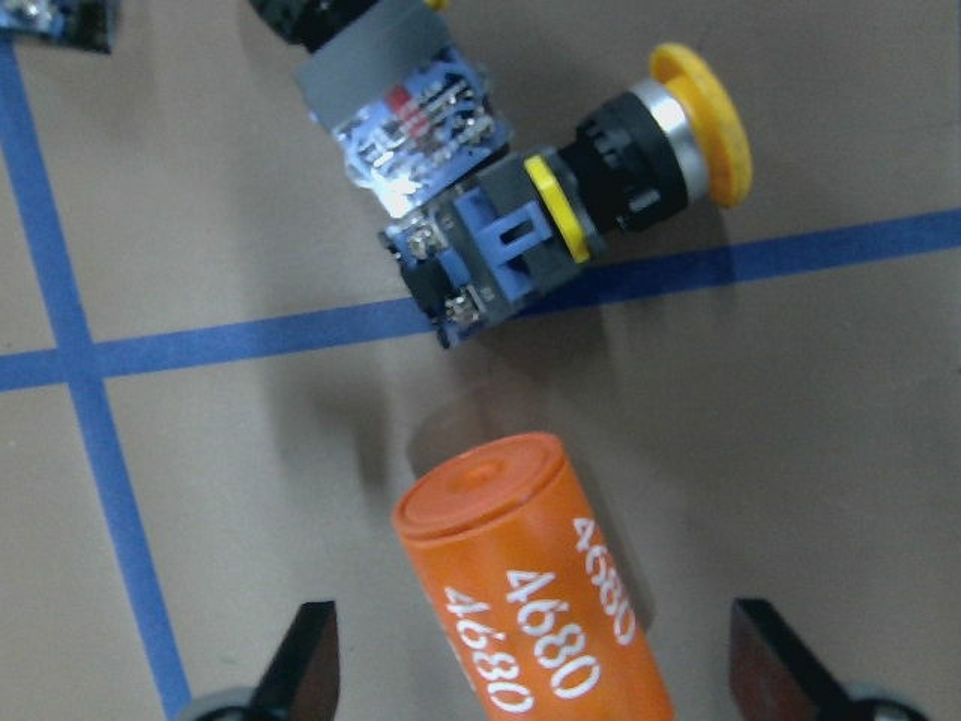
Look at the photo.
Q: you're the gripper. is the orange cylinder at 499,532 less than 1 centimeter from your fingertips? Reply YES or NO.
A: NO
